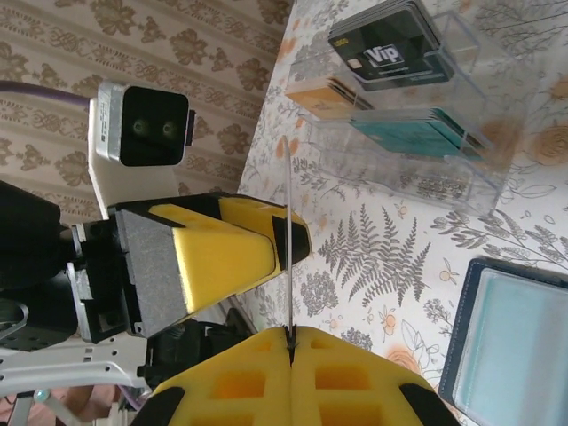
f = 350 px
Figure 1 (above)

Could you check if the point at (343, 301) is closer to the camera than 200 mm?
No.
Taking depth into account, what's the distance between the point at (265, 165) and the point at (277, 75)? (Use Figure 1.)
181 mm.
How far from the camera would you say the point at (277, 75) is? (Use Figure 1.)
655 mm.
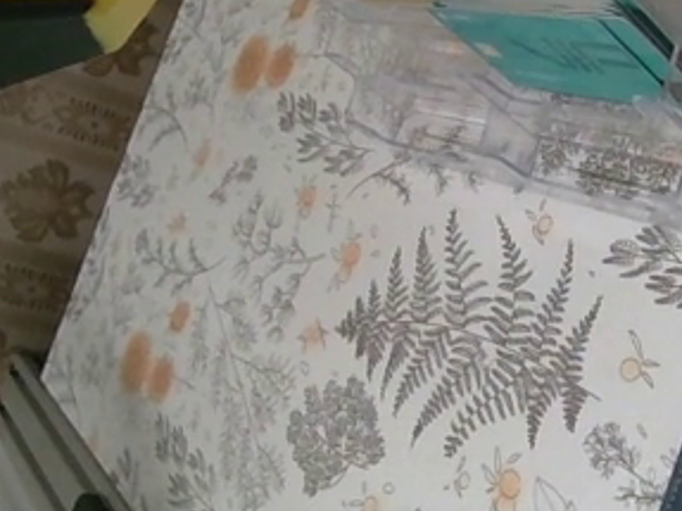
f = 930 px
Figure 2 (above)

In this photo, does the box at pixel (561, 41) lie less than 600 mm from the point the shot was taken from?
Yes.
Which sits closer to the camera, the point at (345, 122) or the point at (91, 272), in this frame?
The point at (345, 122).
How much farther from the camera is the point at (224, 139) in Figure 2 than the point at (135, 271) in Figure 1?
447 mm.
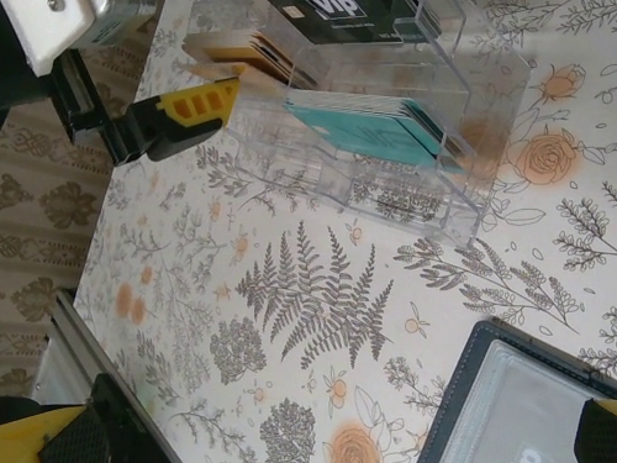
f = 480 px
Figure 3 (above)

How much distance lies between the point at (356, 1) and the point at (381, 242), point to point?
143 mm.
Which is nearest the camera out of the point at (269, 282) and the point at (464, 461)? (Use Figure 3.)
The point at (464, 461).
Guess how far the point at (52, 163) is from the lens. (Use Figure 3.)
659 mm.
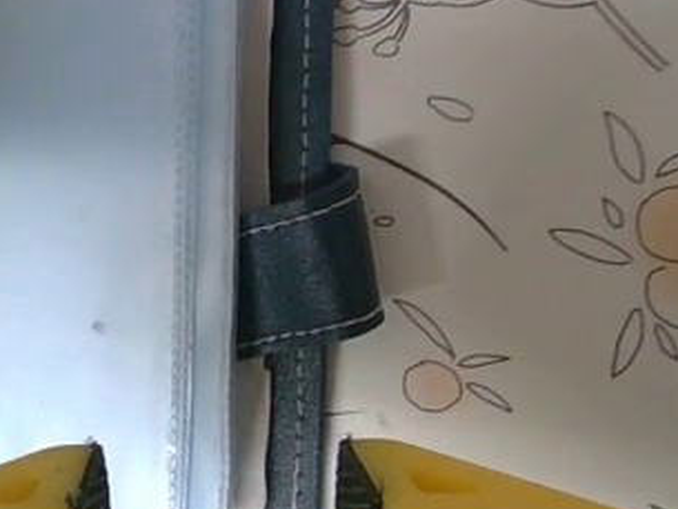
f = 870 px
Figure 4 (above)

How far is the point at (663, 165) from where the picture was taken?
126 mm.
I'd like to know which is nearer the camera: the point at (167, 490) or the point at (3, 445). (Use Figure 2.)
The point at (167, 490).
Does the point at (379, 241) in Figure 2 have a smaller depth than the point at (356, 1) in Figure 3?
No.
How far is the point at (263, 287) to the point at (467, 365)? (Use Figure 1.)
336 mm.
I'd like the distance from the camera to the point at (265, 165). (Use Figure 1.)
614 mm.
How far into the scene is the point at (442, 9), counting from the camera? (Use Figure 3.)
206 mm.
